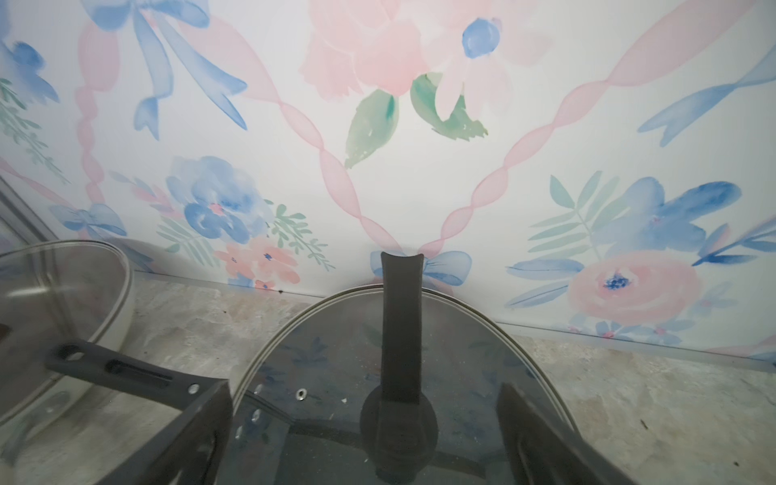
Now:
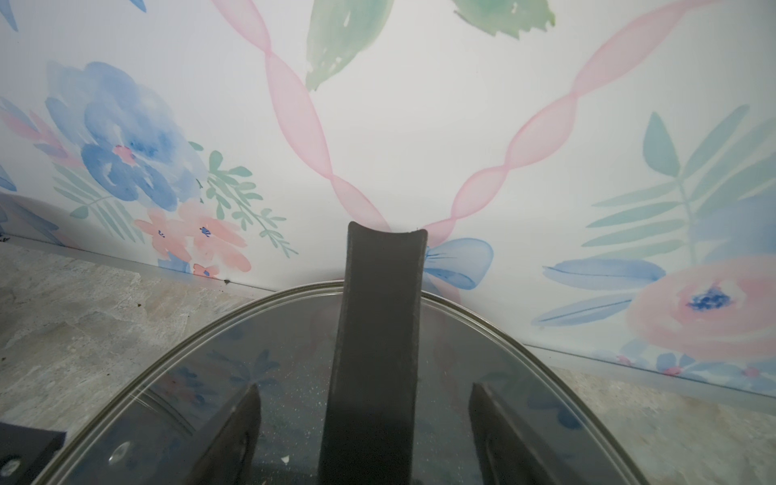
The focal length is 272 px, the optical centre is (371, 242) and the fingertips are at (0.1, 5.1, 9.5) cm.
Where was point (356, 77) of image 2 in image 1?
[376, 161]
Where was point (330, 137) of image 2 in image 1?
[359, 194]
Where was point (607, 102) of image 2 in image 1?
[524, 171]
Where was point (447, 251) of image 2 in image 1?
[440, 260]
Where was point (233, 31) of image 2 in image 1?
[300, 138]
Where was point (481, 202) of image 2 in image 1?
[459, 228]
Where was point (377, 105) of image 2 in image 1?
[389, 175]
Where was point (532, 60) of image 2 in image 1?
[478, 151]
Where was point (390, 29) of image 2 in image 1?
[396, 137]
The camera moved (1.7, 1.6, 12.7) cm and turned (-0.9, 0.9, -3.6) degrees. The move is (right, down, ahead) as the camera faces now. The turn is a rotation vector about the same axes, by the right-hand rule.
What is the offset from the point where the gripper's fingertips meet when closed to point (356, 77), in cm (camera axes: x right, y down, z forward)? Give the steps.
Match in image 1: (376, 161)
Lens distortion: small
Without the rotation = (376, 161) rotated by (0.9, -0.9, 3.6) degrees = (377, 157)
Disparity in y = 157 − 77 = 80 px
Pixels from centre = 157 − 242 = -85 px
Depth = (focal length × move down − pixels from centre × move ahead) / disparity = (272 × 1.6 − (-85) × 12.7) / 80 = (435.2 − (-1079.5)) / 80 = 1514.7 / 80 = 18.9 cm
Right of the camera ≈ -1.0 cm
Down from the camera ≈ -10.7 cm
Offset = (right, down, depth) − fingertips = (-1.0, -10.7, 18.9) − (0.1, 5.1, 9.5) = (-1.1, -15.8, 9.4) cm
Between the fingers? no
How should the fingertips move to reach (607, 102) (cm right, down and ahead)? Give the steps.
Match in image 1: (524, 171)
Lens distortion: small
Without the rotation = (524, 171) rotated by (0.9, -0.9, 3.6) degrees = (523, 177)
Disparity in x = 523 − 607 = -84 px
Pixels from centre = 523 − 371 = 152 px
Depth = (focal length × move right − pixels from centre × move ahead) / disparity = (272 × 1.7 − 152 × 12.7) / (-84) = (462.4 − 1930.4) / (-84) = -1468 / (-84) = 17.5 cm
Right of the camera ≈ 15.3 cm
Down from the camera ≈ -8.4 cm
Offset = (right, down, depth) − fingertips = (15.3, -8.4, 17.5) − (0.1, 5.1, 9.5) = (15.2, -13.5, 8.0) cm
Between the fingers? no
